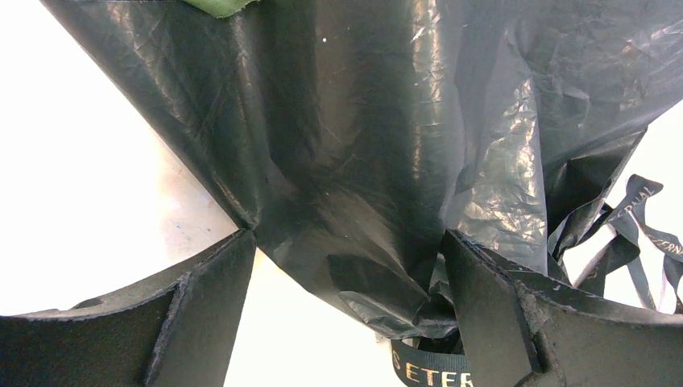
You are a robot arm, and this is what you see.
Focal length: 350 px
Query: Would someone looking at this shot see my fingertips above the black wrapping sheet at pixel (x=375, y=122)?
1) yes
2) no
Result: 2
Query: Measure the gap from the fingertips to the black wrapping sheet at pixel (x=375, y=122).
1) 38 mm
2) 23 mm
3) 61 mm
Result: 3
